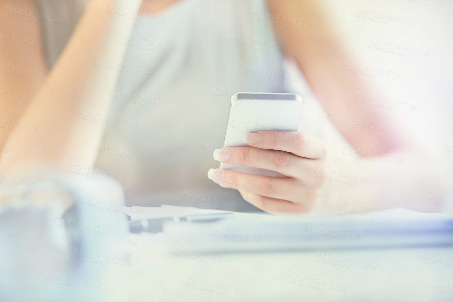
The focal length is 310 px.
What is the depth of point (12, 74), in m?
0.29
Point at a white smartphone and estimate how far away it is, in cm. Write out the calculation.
Pixel: (260, 119)
Endpoints: (219, 166), (291, 93)
Size in the image = √((291 − 219)² + (166 − 93)²) = 103 px
True size ≈ 8.5 cm
Depth = focal length × true size / size in the image = 310 × 8.5 / 103 = 25.6 cm
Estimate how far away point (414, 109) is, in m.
0.34
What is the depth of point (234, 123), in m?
0.27
